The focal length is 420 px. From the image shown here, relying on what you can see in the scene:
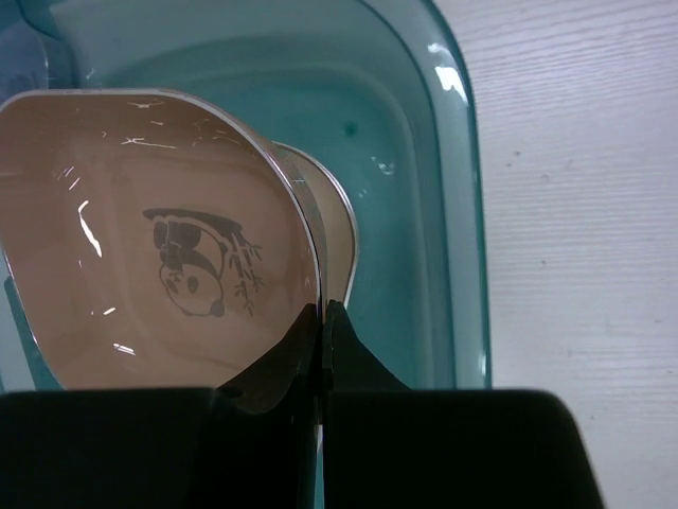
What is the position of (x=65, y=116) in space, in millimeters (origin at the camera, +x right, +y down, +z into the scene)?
(-101, -52, 152)

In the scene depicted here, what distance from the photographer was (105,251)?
187mm

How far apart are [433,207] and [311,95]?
0.09 metres

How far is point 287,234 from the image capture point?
0.17 meters

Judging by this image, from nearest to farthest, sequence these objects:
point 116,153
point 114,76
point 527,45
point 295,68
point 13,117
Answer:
point 13,117 → point 116,153 → point 527,45 → point 295,68 → point 114,76

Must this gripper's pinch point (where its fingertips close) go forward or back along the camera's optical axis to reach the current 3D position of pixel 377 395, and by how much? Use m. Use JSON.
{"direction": "back", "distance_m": 0.116}

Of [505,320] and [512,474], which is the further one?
[505,320]

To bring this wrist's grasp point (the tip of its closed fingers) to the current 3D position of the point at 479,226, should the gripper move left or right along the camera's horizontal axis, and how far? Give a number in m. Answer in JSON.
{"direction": "right", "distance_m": 0.079}

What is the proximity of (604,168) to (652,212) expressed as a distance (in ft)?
0.10

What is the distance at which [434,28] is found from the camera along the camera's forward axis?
209 mm

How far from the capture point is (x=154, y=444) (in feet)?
0.10

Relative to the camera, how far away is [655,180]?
200 mm

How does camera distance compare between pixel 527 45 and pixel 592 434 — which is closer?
pixel 527 45

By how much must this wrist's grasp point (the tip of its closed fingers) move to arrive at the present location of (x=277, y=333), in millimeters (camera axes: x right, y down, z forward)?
(-22, 13, 32)

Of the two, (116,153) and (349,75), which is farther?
(349,75)

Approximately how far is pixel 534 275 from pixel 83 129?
0.22m

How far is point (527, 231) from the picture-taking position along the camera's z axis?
0.22 meters

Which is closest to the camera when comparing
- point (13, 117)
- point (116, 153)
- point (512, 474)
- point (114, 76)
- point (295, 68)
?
point (512, 474)

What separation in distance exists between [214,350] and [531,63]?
0.20 m

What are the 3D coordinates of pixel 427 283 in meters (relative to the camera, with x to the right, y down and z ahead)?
(0.049, 0.015, 0.237)

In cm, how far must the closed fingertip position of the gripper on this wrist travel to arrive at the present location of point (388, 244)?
9.8

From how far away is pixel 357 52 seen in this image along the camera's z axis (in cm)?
21.8

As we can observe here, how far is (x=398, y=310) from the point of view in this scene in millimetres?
244

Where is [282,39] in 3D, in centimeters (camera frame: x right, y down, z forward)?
(-3.2, -11.8, 22.5)

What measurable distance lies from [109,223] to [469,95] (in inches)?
7.19

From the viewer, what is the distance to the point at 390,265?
0.24m

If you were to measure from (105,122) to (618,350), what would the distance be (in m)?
0.27
